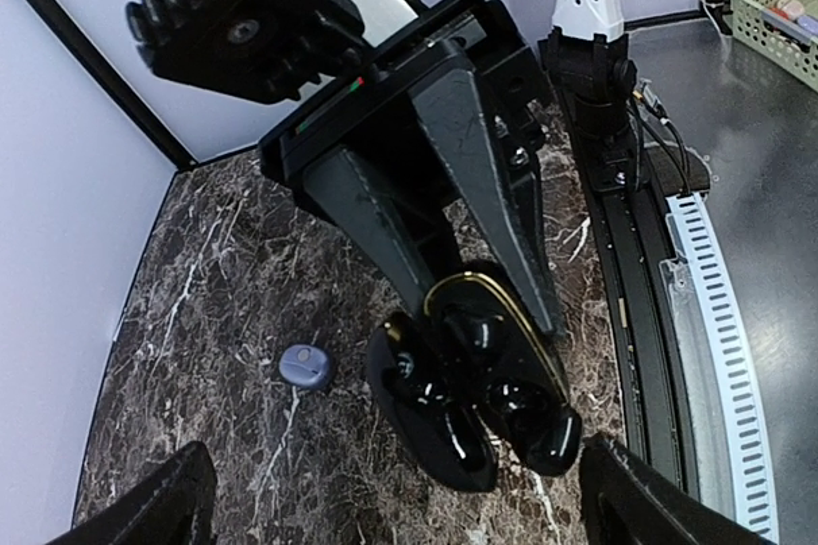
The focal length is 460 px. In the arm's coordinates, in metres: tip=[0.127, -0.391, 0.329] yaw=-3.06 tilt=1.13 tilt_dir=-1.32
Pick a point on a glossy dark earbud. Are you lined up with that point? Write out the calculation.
Glossy dark earbud: pixel (440, 429)
Going straight down, the gripper lands at: (417, 474)
Gap right in the image ≈ 0.008 m
Gap up in the image ≈ 0.009 m
Image right, in the arm's axes = (cos(yaw), sin(yaw)) = (cos(-3.06), sin(-3.06)) = (-0.997, -0.082)
Image up, in the arm's axes = (-sin(yaw), cos(yaw)) = (0.082, -0.997)
Move = gap right × image right + gap up × image up = 0.008 × (-0.997, -0.082) + 0.009 × (0.082, -0.997) = (-0.007, -0.010) m
Target = tip + move = (0.127, -0.391) + (-0.007, -0.010) = (0.120, -0.401) m
Length of the move = √((-0.007)² + (-0.010)²) = 0.012 m
Lined up (within 0.02 m)? 0.012 < 0.02, so yes
